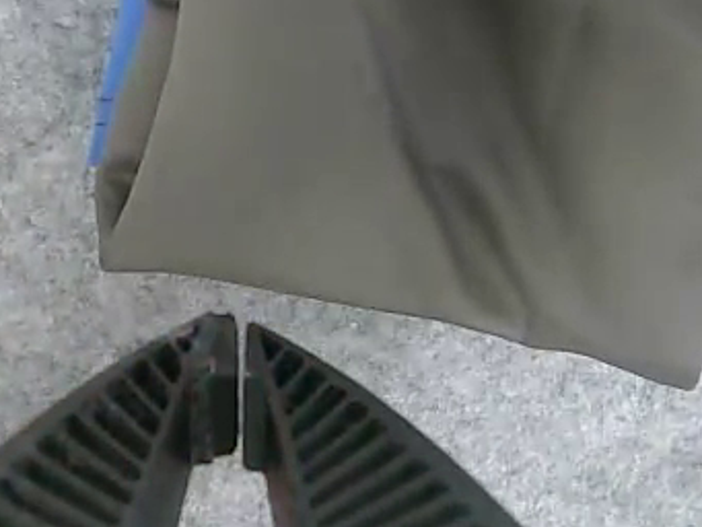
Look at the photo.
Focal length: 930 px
nearer the camera? the point at (134, 420) or the point at (643, 29) The point at (134, 420)
What is the depth value of the point at (188, 130), in mm? 196 mm
What is the distance between the camera and the point at (665, 441), in mm? 318 mm
distance from the point at (206, 264) to the point at (188, 130), in mm? 30 mm
